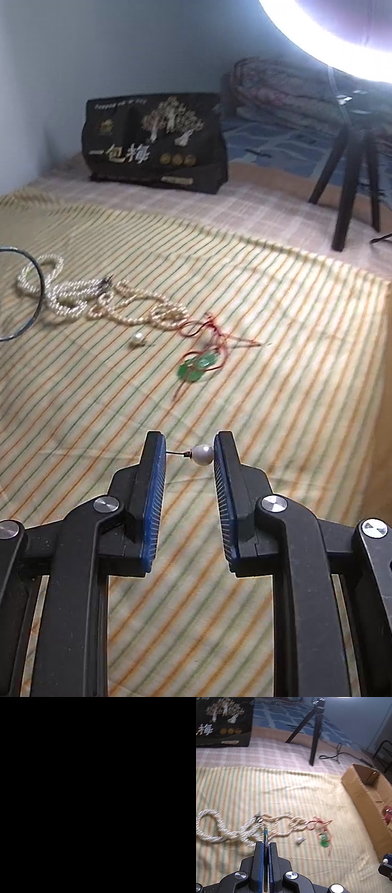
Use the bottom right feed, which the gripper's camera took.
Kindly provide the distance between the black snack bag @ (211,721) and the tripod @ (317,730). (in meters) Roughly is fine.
0.29 m
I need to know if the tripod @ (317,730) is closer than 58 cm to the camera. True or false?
True.
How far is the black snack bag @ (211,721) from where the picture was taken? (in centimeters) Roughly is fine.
Approximately 30 cm.
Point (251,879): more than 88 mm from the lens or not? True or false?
False.
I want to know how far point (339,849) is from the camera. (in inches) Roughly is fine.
10 in.
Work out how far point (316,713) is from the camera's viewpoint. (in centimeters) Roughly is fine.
It's 38 cm away.
